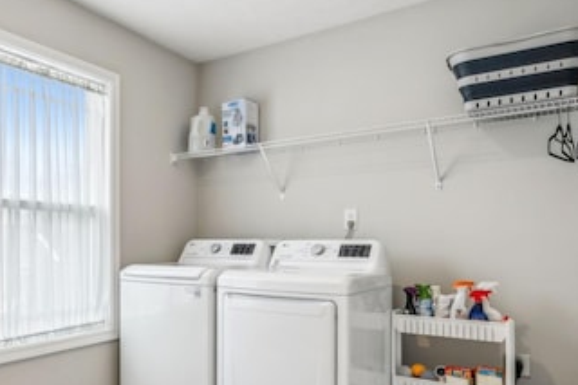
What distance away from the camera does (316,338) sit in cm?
207

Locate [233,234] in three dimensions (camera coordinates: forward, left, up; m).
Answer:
(3.35, 0.41, -0.30)

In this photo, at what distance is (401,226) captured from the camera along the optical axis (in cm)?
285

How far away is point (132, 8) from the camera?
281cm

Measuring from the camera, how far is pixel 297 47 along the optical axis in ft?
10.9

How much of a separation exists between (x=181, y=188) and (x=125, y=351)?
1241 millimetres

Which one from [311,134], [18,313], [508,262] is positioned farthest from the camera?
[311,134]

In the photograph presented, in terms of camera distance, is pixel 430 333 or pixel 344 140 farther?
pixel 344 140

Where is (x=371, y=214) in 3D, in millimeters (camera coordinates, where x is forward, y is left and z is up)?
(2931, -451, -146)

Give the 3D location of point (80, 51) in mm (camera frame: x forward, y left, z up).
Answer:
(2686, 1193, 785)

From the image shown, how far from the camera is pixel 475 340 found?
2475mm

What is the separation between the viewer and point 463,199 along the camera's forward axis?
273 centimetres

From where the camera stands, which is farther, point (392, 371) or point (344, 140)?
point (344, 140)

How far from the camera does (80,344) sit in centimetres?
245

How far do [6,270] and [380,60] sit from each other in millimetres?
2367

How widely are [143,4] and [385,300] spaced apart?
2100mm

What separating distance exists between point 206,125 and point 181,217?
0.66 metres

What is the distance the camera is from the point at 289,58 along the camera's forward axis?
333 centimetres

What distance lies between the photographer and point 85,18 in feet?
9.04

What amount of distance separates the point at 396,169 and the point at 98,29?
1.91 metres

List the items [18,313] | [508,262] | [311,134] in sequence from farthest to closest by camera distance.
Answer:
[311,134]
[508,262]
[18,313]

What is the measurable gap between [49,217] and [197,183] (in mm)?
1316

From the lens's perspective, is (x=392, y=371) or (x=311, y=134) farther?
(x=311, y=134)
